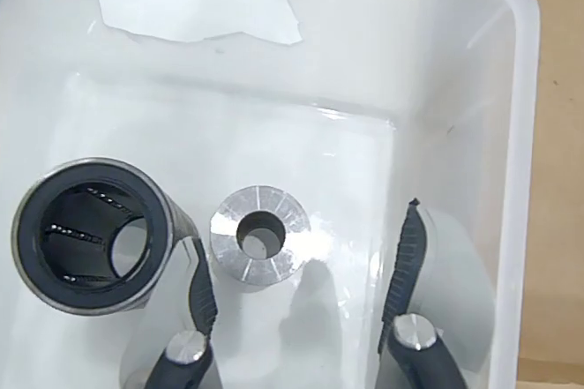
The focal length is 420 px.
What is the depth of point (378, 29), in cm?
15.9
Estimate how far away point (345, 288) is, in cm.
21.2
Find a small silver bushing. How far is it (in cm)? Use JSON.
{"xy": [258, 232], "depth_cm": 17.8}
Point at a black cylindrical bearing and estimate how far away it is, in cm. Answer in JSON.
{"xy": [97, 232], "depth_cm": 17.5}
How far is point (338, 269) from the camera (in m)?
0.21
